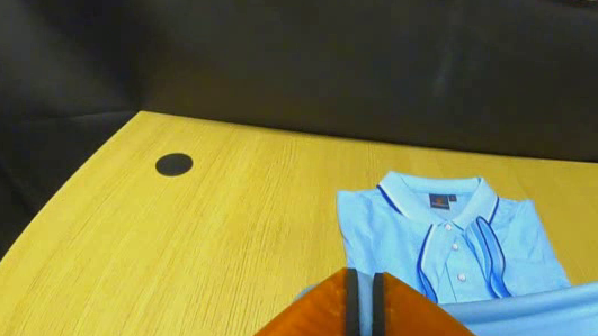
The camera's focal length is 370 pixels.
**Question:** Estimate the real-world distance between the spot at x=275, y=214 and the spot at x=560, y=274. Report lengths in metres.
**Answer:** 0.339 metres

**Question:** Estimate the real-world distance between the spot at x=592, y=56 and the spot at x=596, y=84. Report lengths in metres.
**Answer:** 0.059 metres

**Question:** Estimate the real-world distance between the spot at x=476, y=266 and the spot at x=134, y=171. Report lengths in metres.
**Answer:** 0.448 metres

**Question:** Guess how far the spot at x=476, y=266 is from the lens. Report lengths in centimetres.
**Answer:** 33.8 centimetres

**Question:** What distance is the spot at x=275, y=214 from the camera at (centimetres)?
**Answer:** 42.0 centimetres

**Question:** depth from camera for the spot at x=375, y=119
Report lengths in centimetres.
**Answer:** 52.9 centimetres

